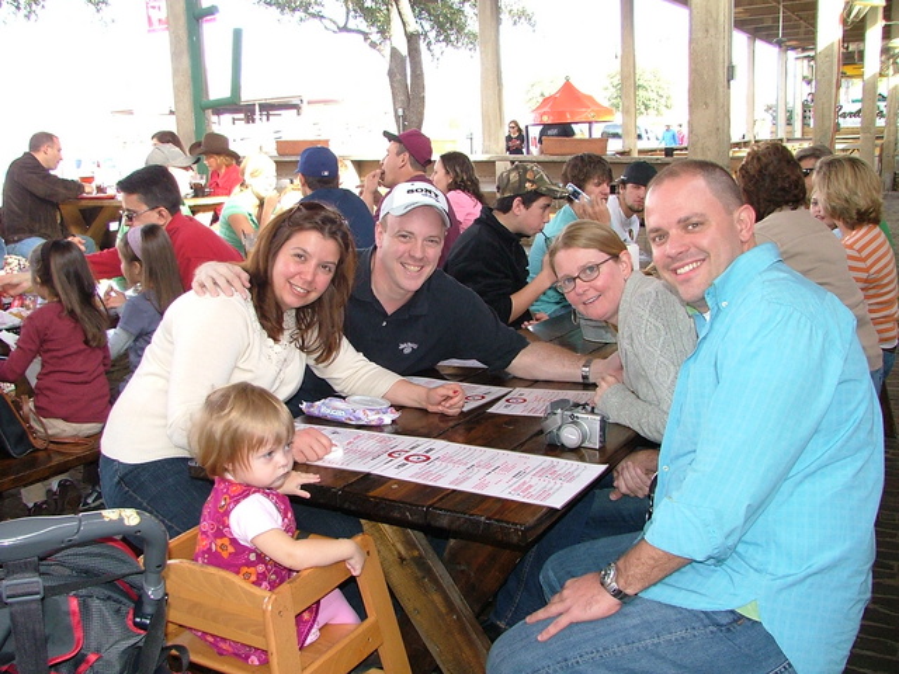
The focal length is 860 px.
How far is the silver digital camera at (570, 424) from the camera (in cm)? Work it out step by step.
Opposite edges: (541, 424), (606, 424)
Real size ≈ 17.8 cm
Size in pixels = 606 − 541 = 65 px
Distance = focal length × real size ÷ size in pixels = 860 × 17.8 ÷ 65 = 235.5 cm
